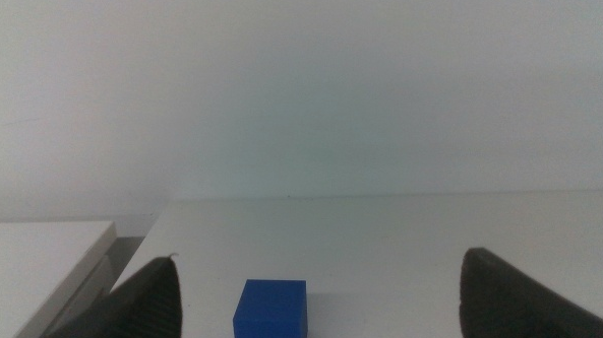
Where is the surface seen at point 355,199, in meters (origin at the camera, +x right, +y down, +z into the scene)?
(0.074, 0.042, 0.632)

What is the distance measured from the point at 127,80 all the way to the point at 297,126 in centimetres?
22.3

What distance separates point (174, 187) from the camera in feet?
2.120

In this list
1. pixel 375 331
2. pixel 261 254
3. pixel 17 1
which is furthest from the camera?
pixel 17 1

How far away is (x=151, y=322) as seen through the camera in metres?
0.100

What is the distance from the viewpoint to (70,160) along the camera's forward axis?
633 millimetres

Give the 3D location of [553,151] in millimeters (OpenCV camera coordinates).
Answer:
(333, -23, 609)

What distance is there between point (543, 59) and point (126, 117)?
0.530 m

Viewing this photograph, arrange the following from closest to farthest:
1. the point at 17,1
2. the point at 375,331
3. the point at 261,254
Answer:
the point at 375,331 < the point at 261,254 < the point at 17,1

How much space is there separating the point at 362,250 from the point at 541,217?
232 millimetres

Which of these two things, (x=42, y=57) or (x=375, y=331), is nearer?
(x=375, y=331)

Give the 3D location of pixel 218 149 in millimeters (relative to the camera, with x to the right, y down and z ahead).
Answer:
(-112, -26, 622)

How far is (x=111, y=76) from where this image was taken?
1.924ft

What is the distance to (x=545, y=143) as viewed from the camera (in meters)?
0.605

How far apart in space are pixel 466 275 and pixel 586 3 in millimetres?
560

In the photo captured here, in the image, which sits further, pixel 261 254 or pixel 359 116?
pixel 359 116

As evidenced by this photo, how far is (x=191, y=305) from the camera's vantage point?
436 mm

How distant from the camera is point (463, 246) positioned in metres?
0.513

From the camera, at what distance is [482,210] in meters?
0.586

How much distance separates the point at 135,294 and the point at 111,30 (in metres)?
0.546

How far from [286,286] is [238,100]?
0.988 feet

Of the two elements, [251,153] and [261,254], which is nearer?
[261,254]

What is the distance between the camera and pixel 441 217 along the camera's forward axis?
574 millimetres
